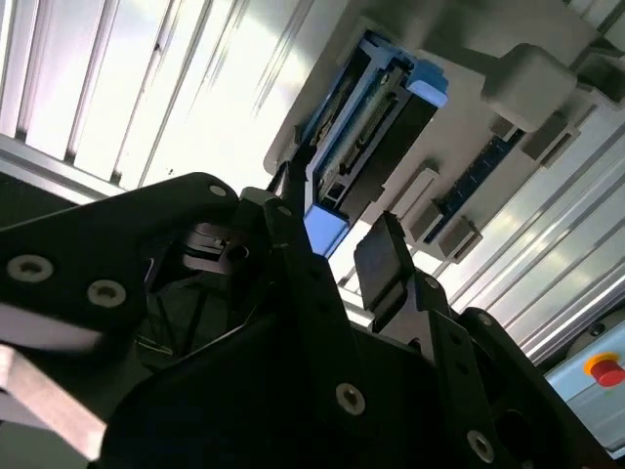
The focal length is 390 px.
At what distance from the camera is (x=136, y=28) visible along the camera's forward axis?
0.924ft

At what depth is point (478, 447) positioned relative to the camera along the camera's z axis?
66 mm

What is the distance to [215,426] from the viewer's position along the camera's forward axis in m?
0.059

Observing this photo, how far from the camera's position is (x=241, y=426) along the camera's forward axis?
0.199 feet

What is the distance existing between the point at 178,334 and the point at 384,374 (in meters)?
1.330

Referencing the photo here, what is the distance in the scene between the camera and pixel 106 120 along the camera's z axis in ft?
1.039

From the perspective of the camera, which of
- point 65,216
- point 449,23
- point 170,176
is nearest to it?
point 65,216

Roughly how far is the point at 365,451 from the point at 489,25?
1.011 ft

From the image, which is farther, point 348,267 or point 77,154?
point 348,267

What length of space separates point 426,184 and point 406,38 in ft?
0.379

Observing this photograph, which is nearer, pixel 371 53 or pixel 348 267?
pixel 371 53

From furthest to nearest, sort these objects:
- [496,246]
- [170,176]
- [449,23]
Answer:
[496,246], [170,176], [449,23]

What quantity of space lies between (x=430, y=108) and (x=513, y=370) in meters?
0.105

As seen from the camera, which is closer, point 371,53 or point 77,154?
point 371,53

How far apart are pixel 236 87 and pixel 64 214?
25.5cm

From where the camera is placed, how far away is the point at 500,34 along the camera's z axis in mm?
280

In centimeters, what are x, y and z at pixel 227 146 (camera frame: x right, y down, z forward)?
(-7.1, -7.4, 33.0)

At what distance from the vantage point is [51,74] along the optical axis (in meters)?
0.298

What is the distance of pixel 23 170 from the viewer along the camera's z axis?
1.089ft

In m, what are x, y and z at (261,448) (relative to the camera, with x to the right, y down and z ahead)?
(-0.008, 0.033, 0.059)

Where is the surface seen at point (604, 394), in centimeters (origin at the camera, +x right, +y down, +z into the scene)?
(35.4, 19.5, 46.2)

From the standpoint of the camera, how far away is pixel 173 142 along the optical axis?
1.076ft

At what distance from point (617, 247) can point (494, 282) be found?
0.409ft
